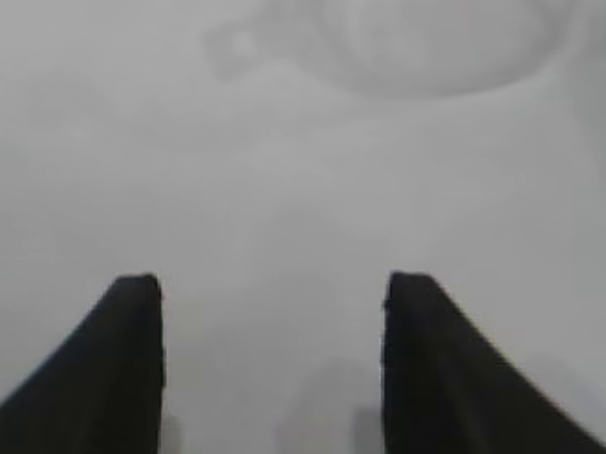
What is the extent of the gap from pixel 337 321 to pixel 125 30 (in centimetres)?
9.7

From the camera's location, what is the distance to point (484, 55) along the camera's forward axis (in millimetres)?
214

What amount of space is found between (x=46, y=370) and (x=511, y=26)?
0.497ft

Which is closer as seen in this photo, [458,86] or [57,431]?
[57,431]

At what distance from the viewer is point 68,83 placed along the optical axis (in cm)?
22.3

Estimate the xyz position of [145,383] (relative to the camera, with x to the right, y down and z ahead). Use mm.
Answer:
(-18, 18, 110)

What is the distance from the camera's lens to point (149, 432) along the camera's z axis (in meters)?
0.12

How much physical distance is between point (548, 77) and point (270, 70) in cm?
6.4

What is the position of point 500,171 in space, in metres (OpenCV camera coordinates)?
(0.042, -0.012, 0.202)

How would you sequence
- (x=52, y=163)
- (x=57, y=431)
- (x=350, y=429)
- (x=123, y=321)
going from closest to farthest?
1. (x=57, y=431)
2. (x=123, y=321)
3. (x=350, y=429)
4. (x=52, y=163)

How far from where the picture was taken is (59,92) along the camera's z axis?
0.22 m

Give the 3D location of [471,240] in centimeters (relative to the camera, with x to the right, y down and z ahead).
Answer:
(3.4, 0.3, 19.3)

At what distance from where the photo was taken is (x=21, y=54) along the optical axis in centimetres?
23.0

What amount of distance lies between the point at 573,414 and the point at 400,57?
0.290 ft

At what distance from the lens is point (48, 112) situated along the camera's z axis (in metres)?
0.22

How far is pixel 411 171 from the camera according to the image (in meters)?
0.20

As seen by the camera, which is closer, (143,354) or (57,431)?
(57,431)

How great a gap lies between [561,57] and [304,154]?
64mm

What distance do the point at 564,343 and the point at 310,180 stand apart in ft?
0.20

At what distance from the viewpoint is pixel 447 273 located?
189 millimetres

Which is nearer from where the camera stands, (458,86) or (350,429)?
(350,429)

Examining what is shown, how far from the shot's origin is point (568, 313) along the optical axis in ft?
0.60

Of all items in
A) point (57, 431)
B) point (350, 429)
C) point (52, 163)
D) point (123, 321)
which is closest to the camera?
point (57, 431)
